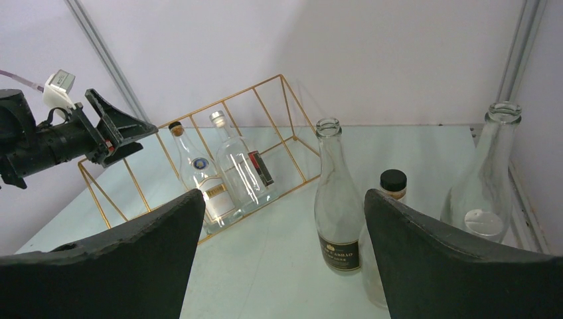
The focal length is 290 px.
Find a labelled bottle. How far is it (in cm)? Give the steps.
Pixel: (338, 205)
Endpoints: (315, 198), (358, 193)
Span in the image = sqrt((358 - 315)^2 + (198 - 193)^2) = 43 px
Physical span ≈ 6.4 cm
Distance from the camera = focal length * physical span / span in the image = 290 * 6.4 / 43 = 43.2 cm
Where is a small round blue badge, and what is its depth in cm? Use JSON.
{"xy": [200, 163], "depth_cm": 59.3}
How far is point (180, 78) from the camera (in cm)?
96.1
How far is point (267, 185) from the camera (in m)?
0.608
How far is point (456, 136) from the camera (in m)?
0.735
